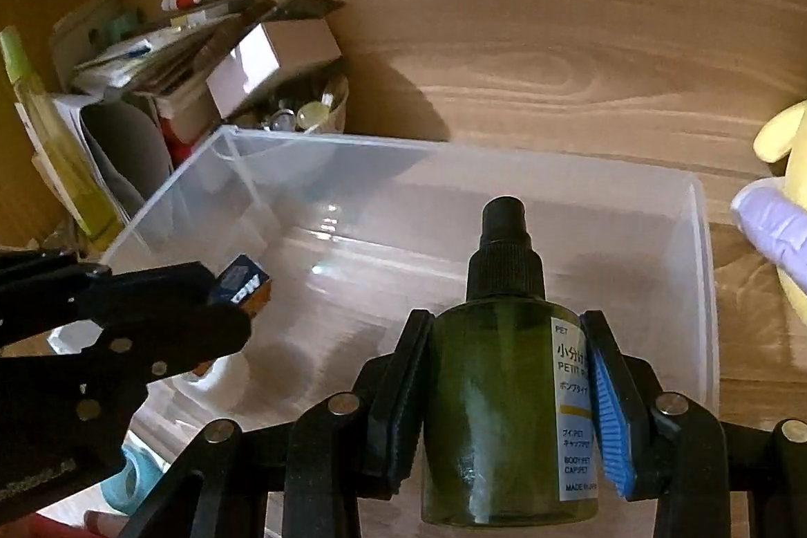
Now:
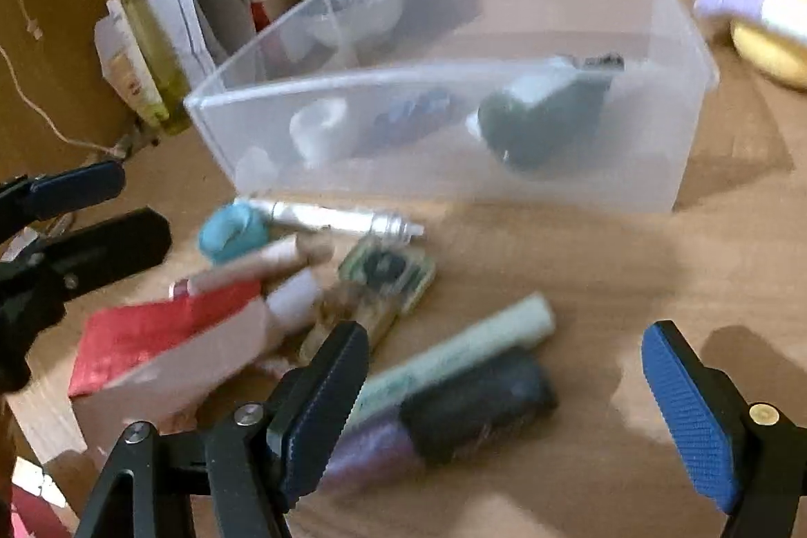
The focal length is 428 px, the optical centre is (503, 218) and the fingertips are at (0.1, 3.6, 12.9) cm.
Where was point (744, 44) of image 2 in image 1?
[793, 293]
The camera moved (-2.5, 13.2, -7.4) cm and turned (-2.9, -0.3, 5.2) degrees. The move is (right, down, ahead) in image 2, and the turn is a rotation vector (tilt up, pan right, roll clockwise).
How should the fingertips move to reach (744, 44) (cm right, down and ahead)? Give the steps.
In image 1: (793, 293)
Lens distortion: too large to triangulate
Depth ~ 24.4 cm
Right of the camera ~ 16.7 cm
Down from the camera ~ -12.0 cm
Offset = (right, down, depth) - fingertips = (16.7, -12.0, 24.4) - (0.1, 3.6, 12.9) = (16.6, -15.6, 11.5) cm
Between the fingers? no
